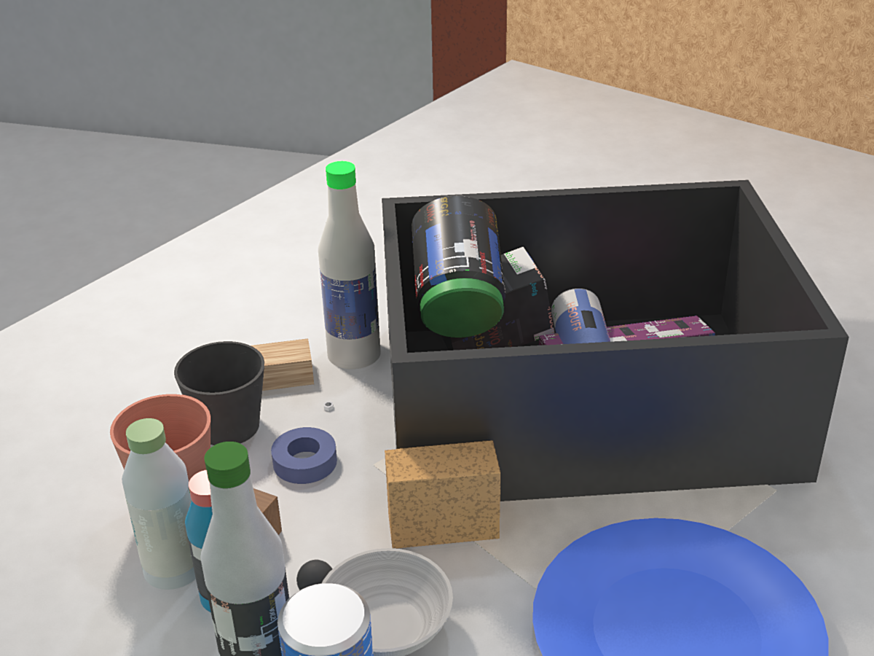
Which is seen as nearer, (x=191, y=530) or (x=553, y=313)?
(x=191, y=530)

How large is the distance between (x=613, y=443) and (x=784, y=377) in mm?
163

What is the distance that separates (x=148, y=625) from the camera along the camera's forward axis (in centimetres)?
96.8

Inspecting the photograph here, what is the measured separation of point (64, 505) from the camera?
109.1cm

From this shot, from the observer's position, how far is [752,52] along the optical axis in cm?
171.1

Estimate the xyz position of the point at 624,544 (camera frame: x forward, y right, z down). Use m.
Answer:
(1.018, 0.167, 0.192)

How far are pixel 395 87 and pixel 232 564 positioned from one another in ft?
9.178

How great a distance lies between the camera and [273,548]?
835mm

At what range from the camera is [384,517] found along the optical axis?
1069 mm

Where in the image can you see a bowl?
(398,597)

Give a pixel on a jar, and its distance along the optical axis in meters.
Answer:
(458,266), 1.091 meters

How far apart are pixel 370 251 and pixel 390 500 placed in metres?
0.304

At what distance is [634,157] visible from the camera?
5.501 feet

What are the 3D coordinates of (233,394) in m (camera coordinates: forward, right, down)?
(1.110, -0.197, 0.065)

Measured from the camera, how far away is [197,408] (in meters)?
1.051

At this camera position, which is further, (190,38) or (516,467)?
(190,38)

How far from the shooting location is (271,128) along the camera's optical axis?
366.3 centimetres

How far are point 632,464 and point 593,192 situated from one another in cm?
31.7

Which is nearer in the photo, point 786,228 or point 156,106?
point 786,228
